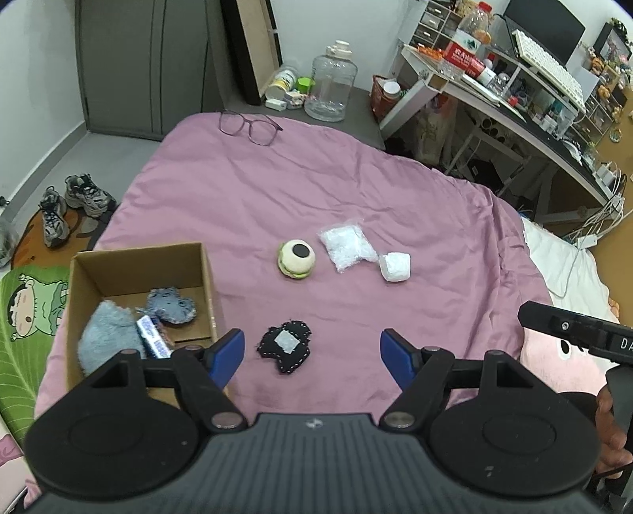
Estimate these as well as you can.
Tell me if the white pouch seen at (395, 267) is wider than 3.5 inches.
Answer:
no
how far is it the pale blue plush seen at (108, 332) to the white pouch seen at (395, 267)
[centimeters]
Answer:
Around 37.9 centimeters, point to point.
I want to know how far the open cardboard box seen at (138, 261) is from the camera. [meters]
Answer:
The open cardboard box seen at (138, 261) sits about 0.285 meters away.
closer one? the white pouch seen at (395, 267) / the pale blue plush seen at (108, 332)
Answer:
That would be the pale blue plush.
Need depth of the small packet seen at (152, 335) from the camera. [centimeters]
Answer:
Roughly 26.1 centimeters from the viewpoint.
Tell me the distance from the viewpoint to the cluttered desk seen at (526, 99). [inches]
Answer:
About 28.8 inches from the camera.
